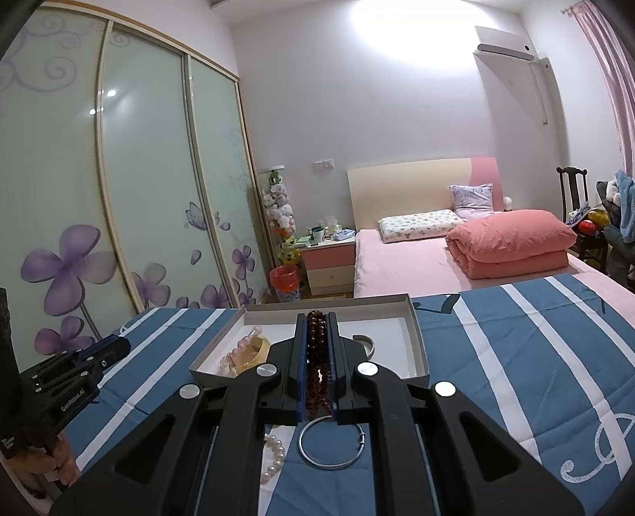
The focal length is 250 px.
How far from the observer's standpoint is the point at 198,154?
146.5 centimetres

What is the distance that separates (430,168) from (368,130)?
646mm

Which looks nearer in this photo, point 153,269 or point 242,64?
point 153,269

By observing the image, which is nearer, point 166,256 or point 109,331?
point 109,331

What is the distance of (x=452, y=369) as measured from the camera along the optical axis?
270 mm

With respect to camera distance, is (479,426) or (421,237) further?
(421,237)

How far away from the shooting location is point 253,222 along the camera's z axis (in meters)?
2.260

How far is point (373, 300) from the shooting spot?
439mm

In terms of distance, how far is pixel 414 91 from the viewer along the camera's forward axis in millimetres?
1822

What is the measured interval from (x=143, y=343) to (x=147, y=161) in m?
1.082

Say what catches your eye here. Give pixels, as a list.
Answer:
- dark red bead strand (317, 356)
- silver bangle (331, 443)
- white pearl bracelet (277, 452)

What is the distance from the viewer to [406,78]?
70.56 inches

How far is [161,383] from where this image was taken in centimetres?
32.4

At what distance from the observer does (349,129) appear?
2061 millimetres

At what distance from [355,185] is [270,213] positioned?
0.801 metres

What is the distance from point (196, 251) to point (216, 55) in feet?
5.960

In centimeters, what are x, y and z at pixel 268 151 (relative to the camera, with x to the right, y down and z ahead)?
(-47.2, -103.0, 225.3)

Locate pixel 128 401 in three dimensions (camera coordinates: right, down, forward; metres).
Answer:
(-0.310, 0.237, 0.273)
